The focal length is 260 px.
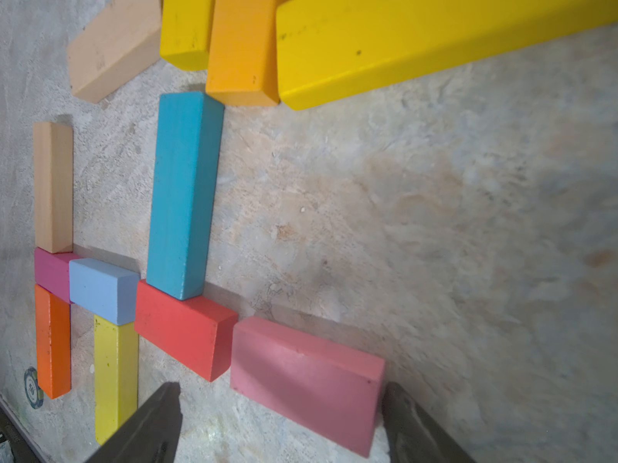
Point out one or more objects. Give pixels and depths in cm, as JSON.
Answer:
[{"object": "red block", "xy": [180, 324], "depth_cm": 12.1}, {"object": "desk", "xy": [460, 240], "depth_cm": 8.9}, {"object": "pink block", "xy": [304, 385], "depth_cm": 9.5}]

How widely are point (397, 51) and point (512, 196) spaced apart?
5.2 centimetres

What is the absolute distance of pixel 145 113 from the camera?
0.487 ft

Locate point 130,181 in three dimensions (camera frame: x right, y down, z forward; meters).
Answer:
(-0.115, -0.030, 0.156)

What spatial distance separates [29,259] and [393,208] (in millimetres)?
332

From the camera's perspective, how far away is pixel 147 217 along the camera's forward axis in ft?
0.492

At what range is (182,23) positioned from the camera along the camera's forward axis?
0.369ft

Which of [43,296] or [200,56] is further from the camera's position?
[43,296]

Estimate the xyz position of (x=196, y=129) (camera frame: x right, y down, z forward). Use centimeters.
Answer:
(-5.1, -4.2, 11.3)

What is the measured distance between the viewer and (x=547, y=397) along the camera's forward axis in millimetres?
82

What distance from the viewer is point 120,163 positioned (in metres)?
0.159

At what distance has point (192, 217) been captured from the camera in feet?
0.386

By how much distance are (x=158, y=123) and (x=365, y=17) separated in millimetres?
98

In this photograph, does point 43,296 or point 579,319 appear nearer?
point 579,319

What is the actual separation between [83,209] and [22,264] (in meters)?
0.139

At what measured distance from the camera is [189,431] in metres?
0.142

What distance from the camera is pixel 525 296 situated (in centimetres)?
8.3
